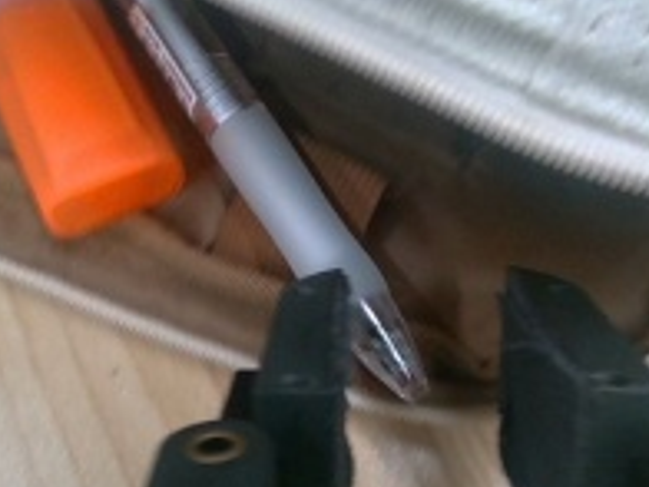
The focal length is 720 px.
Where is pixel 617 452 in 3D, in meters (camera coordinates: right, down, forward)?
(0.030, 0.021, 0.070)

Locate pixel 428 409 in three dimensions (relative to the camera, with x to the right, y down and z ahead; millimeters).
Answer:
(18, 29, 124)

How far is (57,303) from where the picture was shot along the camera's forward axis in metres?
0.136

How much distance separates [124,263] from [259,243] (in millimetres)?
26

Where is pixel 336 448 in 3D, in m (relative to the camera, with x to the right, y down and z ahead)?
(0.001, 0.021, 0.072)

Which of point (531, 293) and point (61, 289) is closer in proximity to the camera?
point (531, 293)

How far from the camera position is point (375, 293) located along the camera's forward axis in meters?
0.102

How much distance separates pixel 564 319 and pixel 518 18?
1.39 inches

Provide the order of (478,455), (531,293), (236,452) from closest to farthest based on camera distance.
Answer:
1. (236,452)
2. (531,293)
3. (478,455)

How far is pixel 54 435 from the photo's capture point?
0.411 feet

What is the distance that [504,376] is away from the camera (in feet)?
0.303

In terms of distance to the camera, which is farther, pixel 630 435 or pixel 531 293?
pixel 531 293

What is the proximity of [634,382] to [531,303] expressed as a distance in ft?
0.067

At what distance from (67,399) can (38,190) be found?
0.037 metres

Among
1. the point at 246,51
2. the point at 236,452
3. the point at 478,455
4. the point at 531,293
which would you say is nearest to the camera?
the point at 236,452

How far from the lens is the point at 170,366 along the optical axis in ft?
0.425

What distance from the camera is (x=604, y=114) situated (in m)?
0.072

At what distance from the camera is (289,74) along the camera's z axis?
0.145 m

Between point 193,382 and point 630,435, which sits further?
point 193,382

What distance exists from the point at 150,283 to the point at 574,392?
87mm

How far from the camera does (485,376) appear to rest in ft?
0.411

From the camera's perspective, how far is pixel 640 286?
12.7 cm

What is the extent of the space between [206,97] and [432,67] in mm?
62
